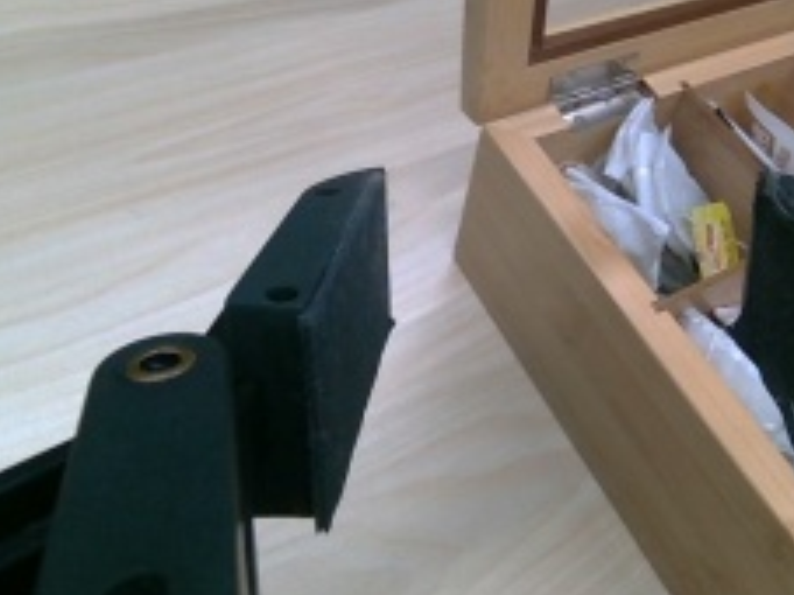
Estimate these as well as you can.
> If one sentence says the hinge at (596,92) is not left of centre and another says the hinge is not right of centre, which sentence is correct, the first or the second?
the first
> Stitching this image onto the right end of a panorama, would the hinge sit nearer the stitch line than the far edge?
no
